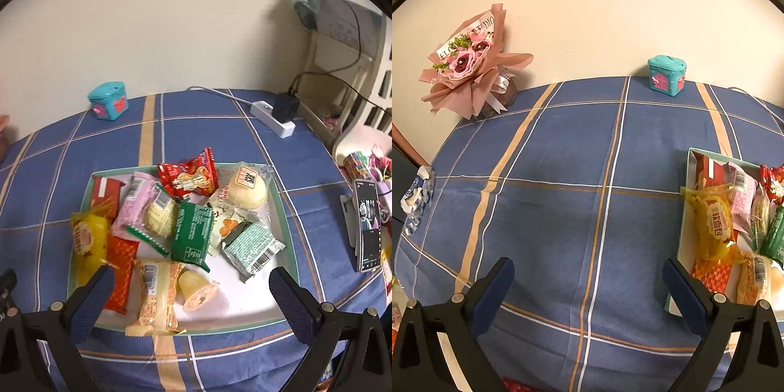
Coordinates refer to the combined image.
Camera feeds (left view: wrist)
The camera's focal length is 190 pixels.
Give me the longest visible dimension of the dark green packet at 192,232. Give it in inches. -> 2.7in
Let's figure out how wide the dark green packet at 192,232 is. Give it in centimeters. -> 4.3cm
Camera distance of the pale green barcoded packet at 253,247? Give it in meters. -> 0.213m
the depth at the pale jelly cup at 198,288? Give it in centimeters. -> 18.4cm
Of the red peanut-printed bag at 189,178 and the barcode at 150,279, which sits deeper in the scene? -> the red peanut-printed bag
